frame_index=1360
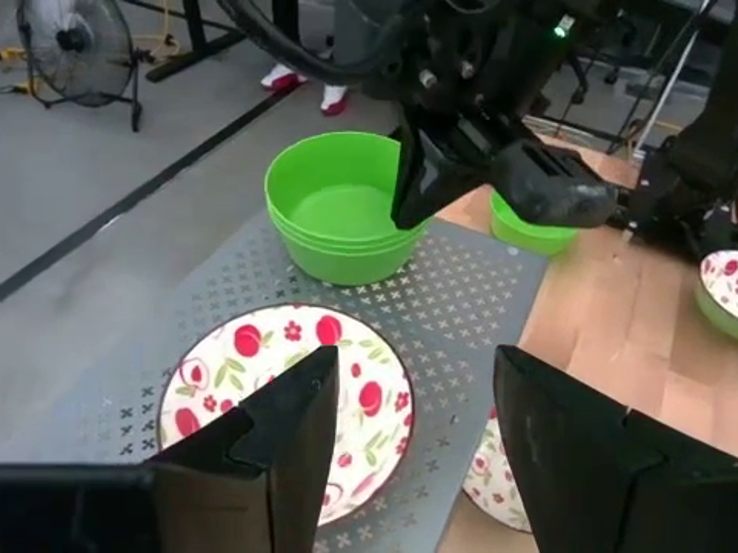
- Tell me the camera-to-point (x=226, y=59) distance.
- 284.8 cm
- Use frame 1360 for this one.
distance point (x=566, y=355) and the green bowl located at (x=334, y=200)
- 30.4 cm
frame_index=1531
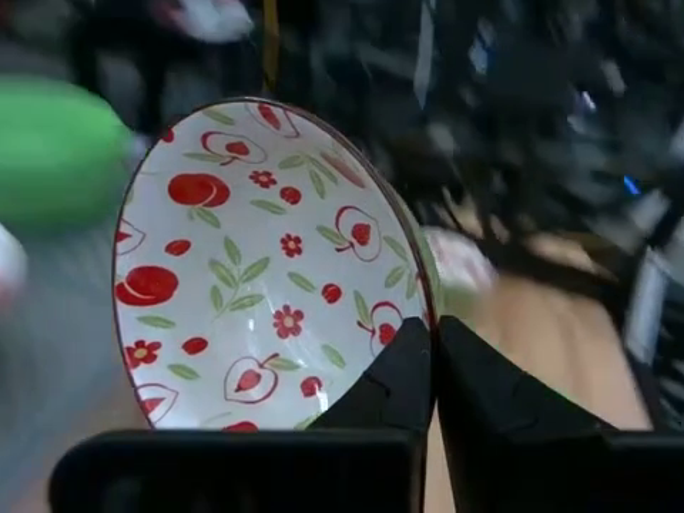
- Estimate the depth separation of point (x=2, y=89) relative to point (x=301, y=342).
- 23.2 cm
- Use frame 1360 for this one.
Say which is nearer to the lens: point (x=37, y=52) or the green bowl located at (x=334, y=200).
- the green bowl located at (x=334, y=200)
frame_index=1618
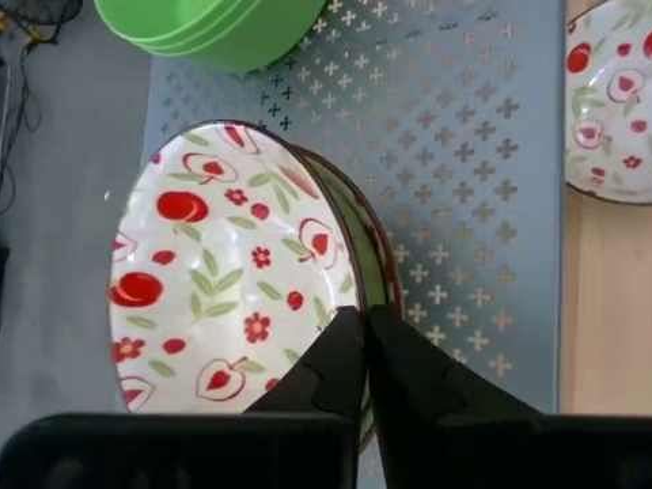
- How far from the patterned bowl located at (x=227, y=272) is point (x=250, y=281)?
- 1.1 cm
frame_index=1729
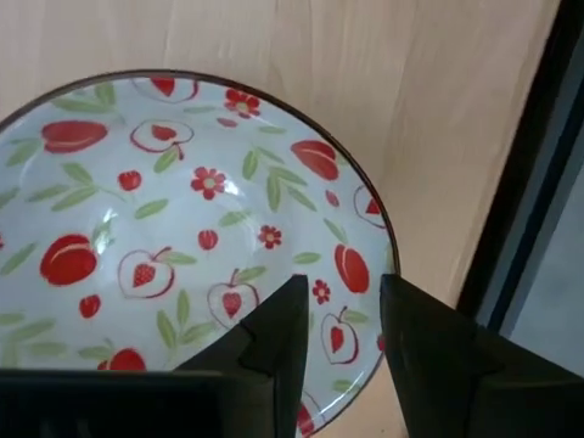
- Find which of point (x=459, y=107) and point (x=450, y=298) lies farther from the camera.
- point (x=450, y=298)
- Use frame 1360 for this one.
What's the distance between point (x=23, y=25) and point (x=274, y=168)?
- 241.9 cm
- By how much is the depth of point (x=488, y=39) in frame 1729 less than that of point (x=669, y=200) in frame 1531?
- 47.1 cm
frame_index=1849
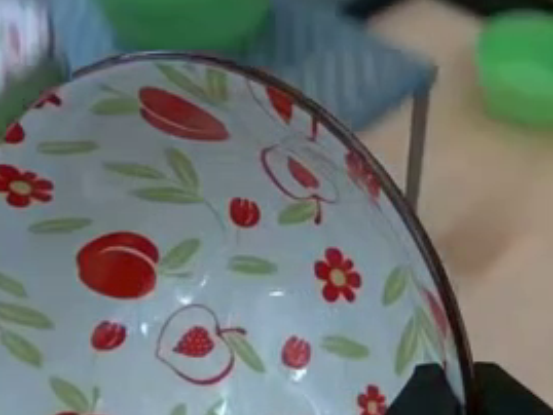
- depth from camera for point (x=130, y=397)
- 16.3 cm
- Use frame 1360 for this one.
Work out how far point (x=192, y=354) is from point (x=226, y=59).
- 298.4 cm
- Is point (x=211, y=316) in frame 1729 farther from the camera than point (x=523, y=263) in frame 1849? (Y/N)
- N
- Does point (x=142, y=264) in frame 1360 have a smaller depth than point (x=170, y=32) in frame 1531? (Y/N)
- Y
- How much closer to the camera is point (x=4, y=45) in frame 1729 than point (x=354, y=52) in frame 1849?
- 27.4 cm
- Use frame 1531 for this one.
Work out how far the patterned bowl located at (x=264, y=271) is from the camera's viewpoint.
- 15.7 cm
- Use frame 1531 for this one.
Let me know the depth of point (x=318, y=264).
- 14.7 cm
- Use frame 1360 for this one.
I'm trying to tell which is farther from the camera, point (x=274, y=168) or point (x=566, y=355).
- point (x=566, y=355)
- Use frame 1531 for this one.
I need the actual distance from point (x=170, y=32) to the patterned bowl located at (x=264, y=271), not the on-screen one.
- 222.1 cm
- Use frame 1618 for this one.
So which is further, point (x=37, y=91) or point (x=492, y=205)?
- point (x=37, y=91)
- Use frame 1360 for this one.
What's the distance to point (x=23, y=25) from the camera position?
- 209.6 cm
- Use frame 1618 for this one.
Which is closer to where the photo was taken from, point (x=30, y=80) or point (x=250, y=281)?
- point (x=250, y=281)
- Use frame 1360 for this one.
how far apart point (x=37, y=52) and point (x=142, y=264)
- 123.6 cm
